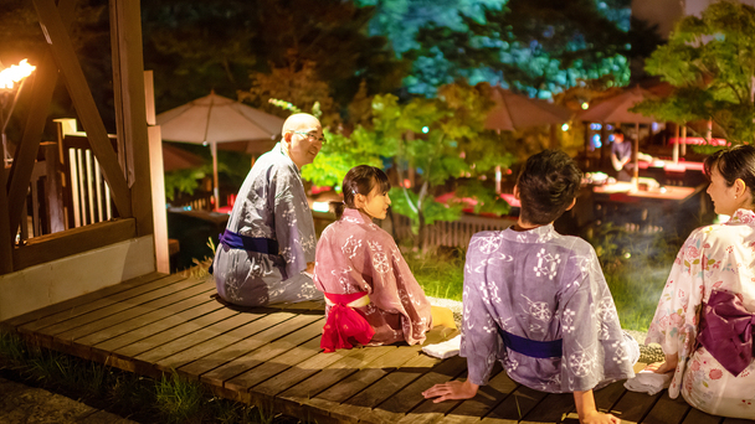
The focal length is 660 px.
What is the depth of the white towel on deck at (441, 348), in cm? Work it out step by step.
Edges: (421, 350), (461, 337)
Actual size ≈ 24.6 cm
Apparent size = √((461 − 421)² + (350 − 337)²) = 42 px
Distance from the camera = focal length × actual size / apparent size = 660 × 24.6 / 42 = 386.6 cm
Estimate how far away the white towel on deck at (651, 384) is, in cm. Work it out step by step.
Edges: (625, 382), (669, 385)
Actual size ≈ 22.4 cm
Apparent size = √((669 − 625)² + (385 − 382)²) = 44 px
Distance from the camera = focal length × actual size / apparent size = 660 × 22.4 / 44 = 336.0 cm
